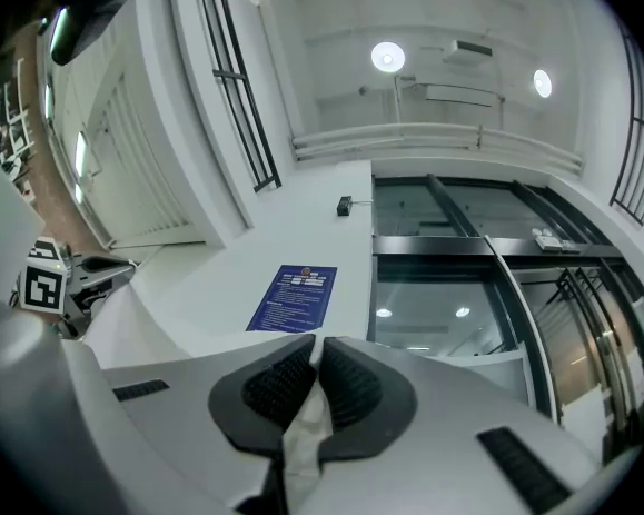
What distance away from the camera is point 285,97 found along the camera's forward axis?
220.4 cm

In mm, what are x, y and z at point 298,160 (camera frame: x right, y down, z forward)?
(-437, -1827, 2874)

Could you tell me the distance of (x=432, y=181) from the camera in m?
2.16

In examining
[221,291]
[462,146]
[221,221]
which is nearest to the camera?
[221,291]

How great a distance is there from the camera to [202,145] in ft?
2.91

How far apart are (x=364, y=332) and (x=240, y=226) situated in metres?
1.26

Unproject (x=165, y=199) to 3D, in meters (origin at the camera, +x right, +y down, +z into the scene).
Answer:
(-1.708, -0.617, 1.362)

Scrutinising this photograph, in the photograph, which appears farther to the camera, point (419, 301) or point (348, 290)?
point (419, 301)

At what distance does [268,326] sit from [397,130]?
3160 millimetres

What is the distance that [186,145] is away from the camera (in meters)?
0.78

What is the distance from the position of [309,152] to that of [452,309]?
3.03 meters

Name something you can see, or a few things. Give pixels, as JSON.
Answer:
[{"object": "cloth", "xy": [300, 437]}]

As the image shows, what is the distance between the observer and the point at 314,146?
2639 millimetres

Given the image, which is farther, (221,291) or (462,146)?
(462,146)

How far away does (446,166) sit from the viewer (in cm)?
212.2

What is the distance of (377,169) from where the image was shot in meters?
2.46

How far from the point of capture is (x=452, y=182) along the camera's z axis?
2.22 meters

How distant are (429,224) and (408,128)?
1776 mm
